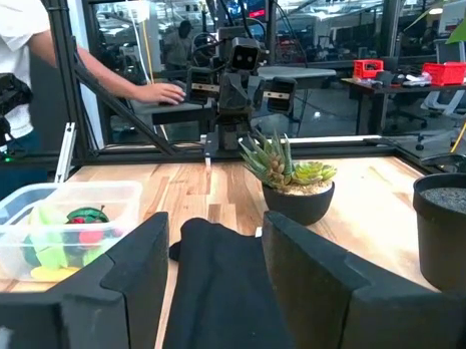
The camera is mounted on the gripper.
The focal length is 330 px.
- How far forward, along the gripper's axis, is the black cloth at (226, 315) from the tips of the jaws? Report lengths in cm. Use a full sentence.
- In the gripper's forward direction, the gap from the tips to the black cloth at (226, 315) measures 14.1 cm.
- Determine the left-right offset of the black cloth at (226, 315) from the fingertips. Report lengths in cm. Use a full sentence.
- The left/right displacement of the black cloth at (226, 315) relative to the tool tip is 2.4 cm right.
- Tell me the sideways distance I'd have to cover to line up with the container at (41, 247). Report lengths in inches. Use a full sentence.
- To be in line with the container at (41, 247), the fingertips should slide 6.8 in left.
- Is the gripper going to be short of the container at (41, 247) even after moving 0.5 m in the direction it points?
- no
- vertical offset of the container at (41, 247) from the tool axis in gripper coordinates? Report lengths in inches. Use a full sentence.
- In the tool frame, the vertical correction needed to align with the container at (41, 247) is 5.8 in down.
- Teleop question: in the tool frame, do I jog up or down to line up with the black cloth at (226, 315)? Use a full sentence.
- To aim directly at the black cloth at (226, 315), the end effector must shift, in its own frame, down.
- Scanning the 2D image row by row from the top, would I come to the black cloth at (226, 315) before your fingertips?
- No.
